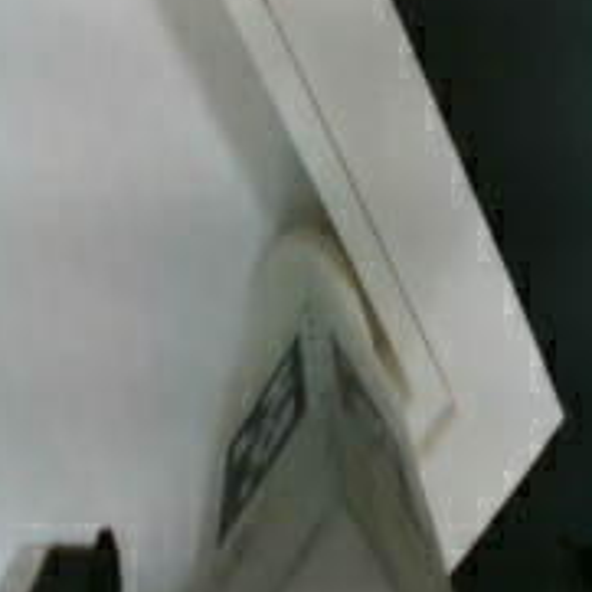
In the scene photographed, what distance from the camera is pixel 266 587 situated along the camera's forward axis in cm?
6.3

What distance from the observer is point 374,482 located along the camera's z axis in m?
0.070

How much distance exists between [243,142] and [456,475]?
0.074 m

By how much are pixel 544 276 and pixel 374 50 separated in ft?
0.245

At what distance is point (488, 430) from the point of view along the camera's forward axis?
13.0cm

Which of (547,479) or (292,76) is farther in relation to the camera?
(547,479)

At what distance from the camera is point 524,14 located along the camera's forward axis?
0.459 feet

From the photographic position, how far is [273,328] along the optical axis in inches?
3.76

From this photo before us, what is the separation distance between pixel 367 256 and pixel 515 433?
0.047 m

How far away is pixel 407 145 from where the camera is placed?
4.56 inches

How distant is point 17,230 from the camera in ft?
0.457

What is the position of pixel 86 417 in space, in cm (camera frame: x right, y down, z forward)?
(-6.0, 2.0, 15.0)

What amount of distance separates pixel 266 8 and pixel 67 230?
2.67 inches

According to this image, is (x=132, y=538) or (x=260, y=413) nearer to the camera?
(x=260, y=413)

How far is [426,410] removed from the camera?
0.128 metres

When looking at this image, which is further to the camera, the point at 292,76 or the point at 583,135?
the point at 583,135

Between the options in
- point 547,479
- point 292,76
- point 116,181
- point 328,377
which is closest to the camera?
point 328,377

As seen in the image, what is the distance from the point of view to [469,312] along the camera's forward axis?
124 mm

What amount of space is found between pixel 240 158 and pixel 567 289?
0.099 meters

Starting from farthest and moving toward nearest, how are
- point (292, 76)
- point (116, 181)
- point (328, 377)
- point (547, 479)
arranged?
1. point (547, 479)
2. point (116, 181)
3. point (292, 76)
4. point (328, 377)

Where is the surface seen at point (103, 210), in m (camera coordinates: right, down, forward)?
(-0.052, -0.013, 0.140)

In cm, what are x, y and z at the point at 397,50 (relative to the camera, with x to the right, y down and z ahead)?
(2.2, -3.0, 11.2)

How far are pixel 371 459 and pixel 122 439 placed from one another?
0.100m
